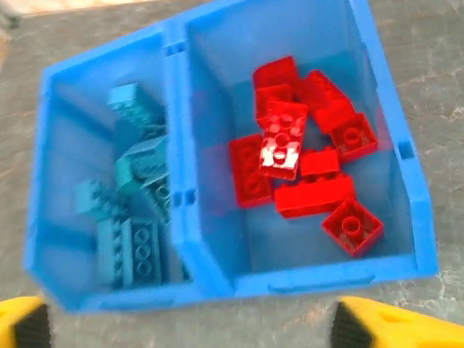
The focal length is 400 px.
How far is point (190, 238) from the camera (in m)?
0.28
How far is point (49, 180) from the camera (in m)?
0.38
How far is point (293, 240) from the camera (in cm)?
35.5
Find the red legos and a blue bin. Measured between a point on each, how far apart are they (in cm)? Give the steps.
Red legos: pixel (282, 142), depth ~ 34.4 cm
Blue bin: pixel (318, 275), depth ~ 28.7 cm
Gap across the image ~ 10.0 cm
Depth gap = 34.4 - 28.7 = 5.7 cm
Total distance = sqrt(gap across the image**2 + depth gap**2) = sqrt(10.0**2 + 5.7**2) = 11.5 cm
